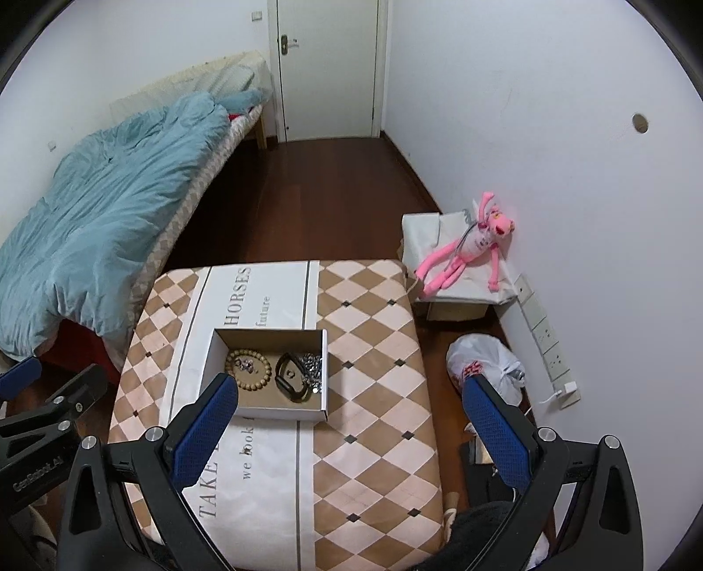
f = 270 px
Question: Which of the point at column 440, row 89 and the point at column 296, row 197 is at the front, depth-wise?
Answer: The point at column 440, row 89 is closer to the camera.

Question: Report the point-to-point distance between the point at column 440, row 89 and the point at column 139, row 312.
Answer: Close to 153.2 centimetres.

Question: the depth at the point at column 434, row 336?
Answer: Somewhere near 95.3 centimetres.

